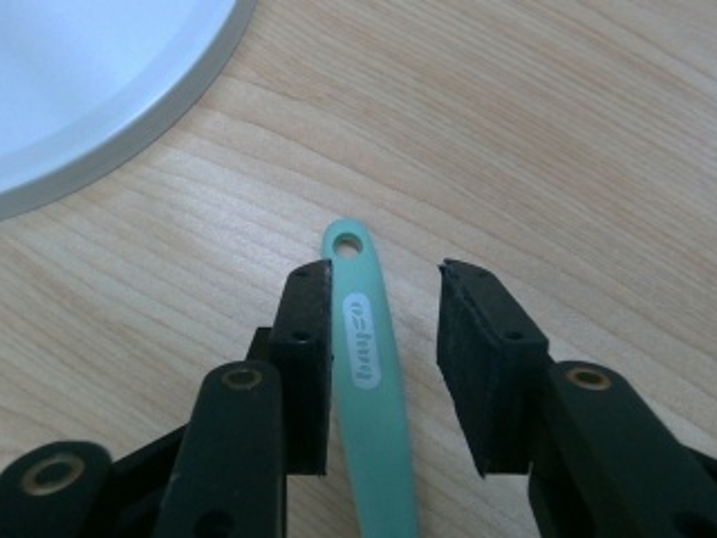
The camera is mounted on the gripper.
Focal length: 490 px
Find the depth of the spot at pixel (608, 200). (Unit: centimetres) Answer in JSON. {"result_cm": 14.6}
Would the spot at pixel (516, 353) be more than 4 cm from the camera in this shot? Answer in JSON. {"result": true}
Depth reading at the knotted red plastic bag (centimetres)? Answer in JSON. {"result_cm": null}
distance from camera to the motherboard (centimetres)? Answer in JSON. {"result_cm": null}
